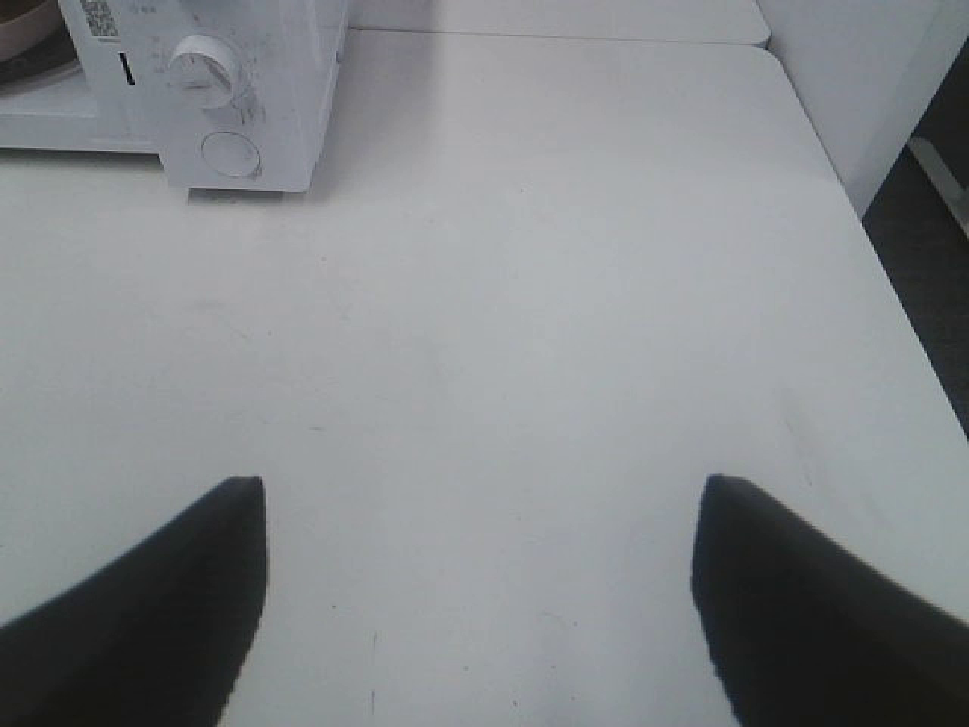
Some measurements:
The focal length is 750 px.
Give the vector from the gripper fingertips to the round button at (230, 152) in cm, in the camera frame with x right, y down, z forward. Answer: -16.2, -14.8, 36.5
